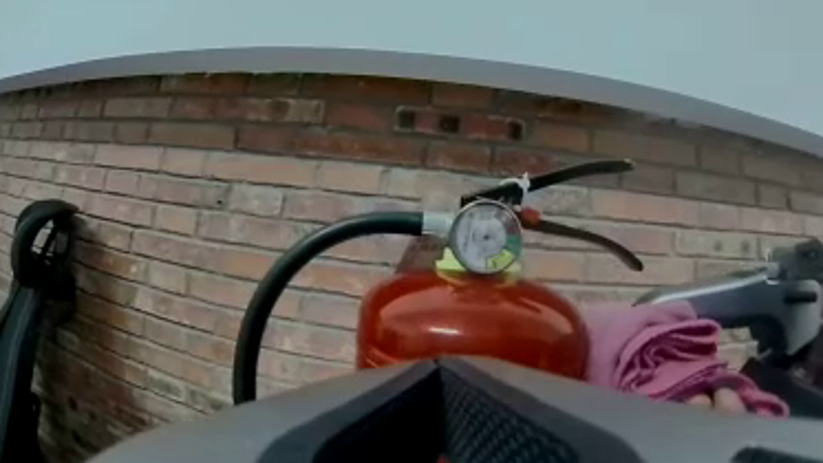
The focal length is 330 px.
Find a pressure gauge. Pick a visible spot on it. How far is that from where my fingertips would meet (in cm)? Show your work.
Where the fingertips would meet: at (457, 346), depth ≈ 11.0 cm
Pressure gauge: at (484, 241), depth ≈ 16.3 cm
Forward = object depth − fingertip depth = 16.3 − 11.0 = 5.3 cm
Right of the fingertips ≈ 1.7 cm
Down from the fingertips ≈ -3.0 cm
Distance = √(forward² + right² + down²) = √(5.3² + 1.7² + (-3.0)²) = 6.3 cm
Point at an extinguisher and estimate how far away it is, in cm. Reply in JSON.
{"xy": [460, 296], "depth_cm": 15.4}
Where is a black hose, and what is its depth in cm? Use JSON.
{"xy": [385, 221], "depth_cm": 18.5}
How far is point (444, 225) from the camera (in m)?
0.182
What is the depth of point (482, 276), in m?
0.162
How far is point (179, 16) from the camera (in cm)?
45.5
